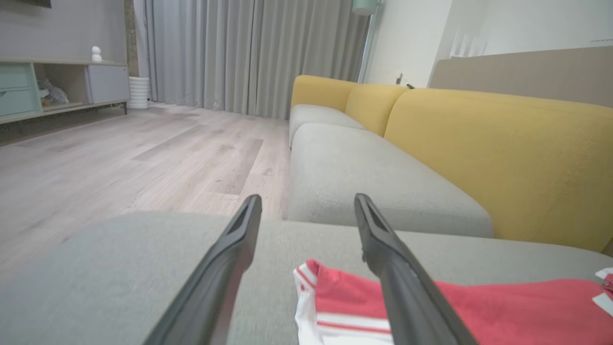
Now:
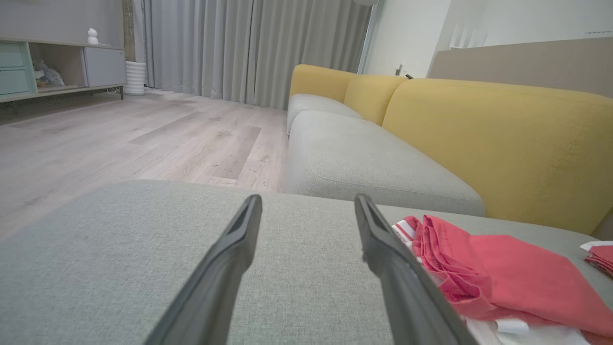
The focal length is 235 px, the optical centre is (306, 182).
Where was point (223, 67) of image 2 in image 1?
[225, 80]
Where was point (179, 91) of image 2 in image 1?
[182, 104]
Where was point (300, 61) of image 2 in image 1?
[300, 71]
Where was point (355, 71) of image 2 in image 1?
[356, 80]
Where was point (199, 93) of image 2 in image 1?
[202, 105]
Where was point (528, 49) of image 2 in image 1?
[530, 58]
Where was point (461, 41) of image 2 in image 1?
[462, 49]
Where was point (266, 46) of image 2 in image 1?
[267, 57]
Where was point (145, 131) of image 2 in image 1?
[149, 147]
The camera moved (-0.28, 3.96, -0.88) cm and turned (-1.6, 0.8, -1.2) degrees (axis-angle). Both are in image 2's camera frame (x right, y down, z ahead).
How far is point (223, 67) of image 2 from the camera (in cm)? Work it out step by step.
In image 1: (225, 80)
Lens distortion: small
Corrected for the turn = (225, 80) rotated by (1.6, -0.8, 1.2) degrees = (223, 70)
Shift in y = 70 - 67 = 3 px, too small to triangulate
Depth ≈ 326.7 cm
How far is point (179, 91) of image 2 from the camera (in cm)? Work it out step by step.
In image 1: (182, 104)
Lens distortion: small
Corrected for the turn = (182, 104) rotated by (1.6, -0.8, 1.2) degrees = (178, 93)
Shift in y = 93 - 91 = 2 px, too small to triangulate
Depth ≈ 334.0 cm
